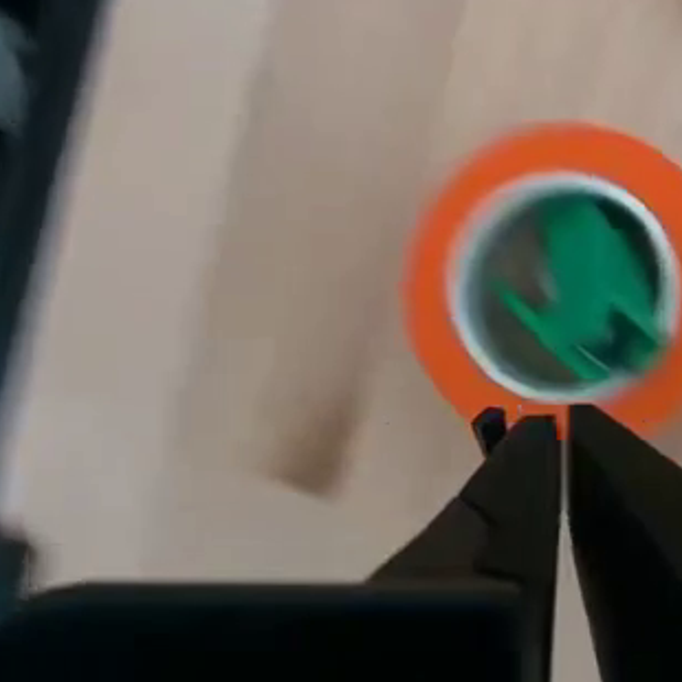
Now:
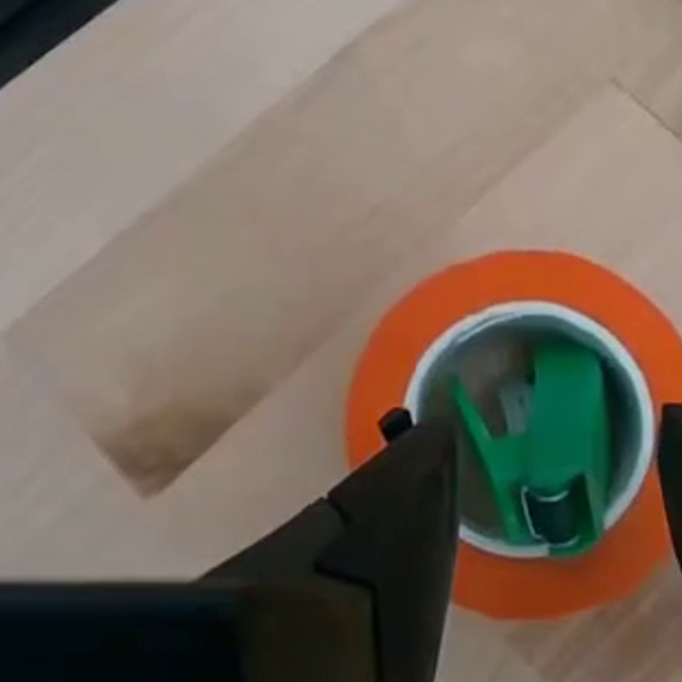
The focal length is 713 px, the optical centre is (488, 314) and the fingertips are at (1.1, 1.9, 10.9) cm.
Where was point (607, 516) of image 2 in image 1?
[665, 320]
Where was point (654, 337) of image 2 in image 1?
[632, 161]
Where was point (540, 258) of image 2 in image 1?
[505, 145]
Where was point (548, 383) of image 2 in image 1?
[562, 243]
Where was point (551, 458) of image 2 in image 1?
[587, 310]
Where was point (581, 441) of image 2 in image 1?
[601, 283]
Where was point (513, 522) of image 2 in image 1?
[584, 369]
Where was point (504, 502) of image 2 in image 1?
[569, 359]
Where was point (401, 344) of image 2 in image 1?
[430, 288]
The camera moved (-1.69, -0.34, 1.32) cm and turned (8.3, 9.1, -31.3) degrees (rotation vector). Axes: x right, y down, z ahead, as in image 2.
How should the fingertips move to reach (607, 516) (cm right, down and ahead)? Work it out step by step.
Same point in image 1: (665, 320)
Lens distortion: small
With the camera's turn undone = (665, 320) rotated by (-8.3, -9.1, 31.3) degrees = (500, 479)
Shift in x = 500 - 607 = -107 px
Pixels from centre = 500 - 488 = 12 px
Depth = (focal length * move right - pixels from centre * move ahead) / shift = (713 * (-1.69) - 12 * 1.32) / (-107) = (-1204.97 - 15.84) / (-107) = -1220.81 / (-107) = 11.4 cm
Right of the camera = (x - centre x) * depth / focal length = (607 - 488) * 11.4 / 713 = 1.9 cm
Down from the camera = (y - centre y) * depth / focal length = (516 - 314) * 11.4 / 713 = 3.2 cm
From the fingertips = (right, down, depth) - fingertips = (1.9, 3.2, 11.4) - (1.1, 1.9, 10.9) = (0.8, 1.3, 0.5) cm
If I closed now, would that point be between the fingertips? maybe
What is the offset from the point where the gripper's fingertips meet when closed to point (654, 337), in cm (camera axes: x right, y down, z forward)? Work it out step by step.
Same point in image 1: (632, 161)
Lens distortion: small
With the camera's turn undone = (632, 161) rotated by (-8.3, -9.1, 31.3) degrees = (550, 327)
Shift in x = 550 - 654 = -104 px
Pixels from centre = 550 - 488 = 62 px
Depth = (focal length * move right - pixels from centre * move ahead) / shift = (713 * (-1.69) - 62 * 1.32) / (-104) = (-1204.97 - 81.84) / (-104) = -1286.81 / (-104) = 12.4 cm
Right of the camera = (x - centre x) * depth / focal length = (654 - 488) * 12.4 / 713 = 2.9 cm
Down from the camera = (y - centre y) * depth / focal length = (337 - 314) * 12.4 / 713 = 0.4 cm
From the fingertips = (right, down, depth) - fingertips = (2.9, 0.4, 12.4) - (1.1, 1.9, 10.9) = (1.8, -1.5, 1.5) cm
If I closed now, would that point be between the fingertips? no
